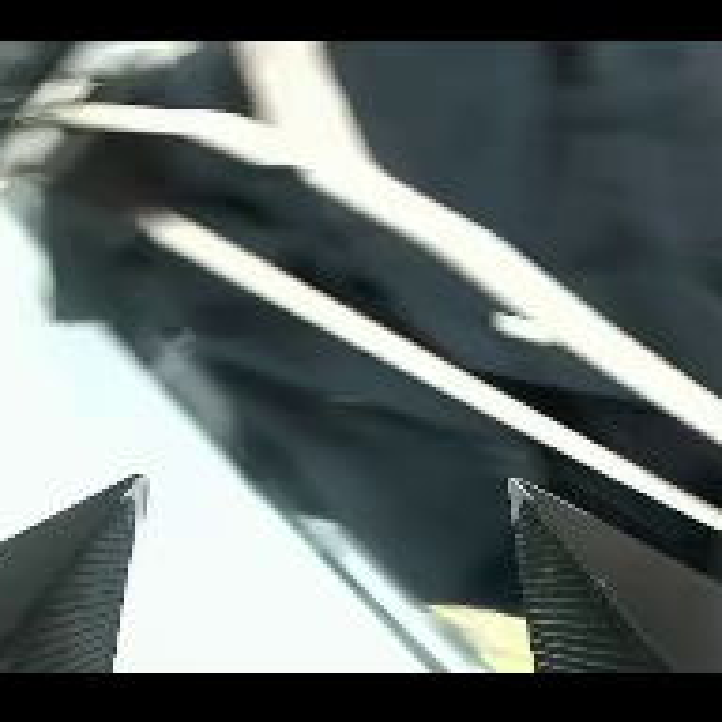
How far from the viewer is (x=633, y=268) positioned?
0.449 metres

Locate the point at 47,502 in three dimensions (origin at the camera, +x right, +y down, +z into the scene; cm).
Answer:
(-19.7, 8.9, 53.0)

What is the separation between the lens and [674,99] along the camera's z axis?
0.451m

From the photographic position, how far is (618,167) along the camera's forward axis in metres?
0.455

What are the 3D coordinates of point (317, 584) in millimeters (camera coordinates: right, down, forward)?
(-25, 129, 491)

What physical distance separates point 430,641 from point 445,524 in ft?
0.230

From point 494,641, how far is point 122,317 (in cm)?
28.5

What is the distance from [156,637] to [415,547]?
0.580ft

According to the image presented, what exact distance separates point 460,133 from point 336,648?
296mm

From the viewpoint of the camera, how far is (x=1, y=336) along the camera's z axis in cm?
54.9

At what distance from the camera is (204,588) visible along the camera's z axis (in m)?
0.507

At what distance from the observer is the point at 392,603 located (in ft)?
1.557

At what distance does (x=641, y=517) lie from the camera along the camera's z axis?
1.420 feet

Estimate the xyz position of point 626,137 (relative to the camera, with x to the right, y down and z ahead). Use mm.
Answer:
(135, -114, 455)

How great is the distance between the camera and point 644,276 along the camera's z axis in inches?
17.62

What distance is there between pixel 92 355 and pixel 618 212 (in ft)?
1.047

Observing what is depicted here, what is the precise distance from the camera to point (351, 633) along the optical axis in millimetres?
483

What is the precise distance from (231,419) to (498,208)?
0.624 ft
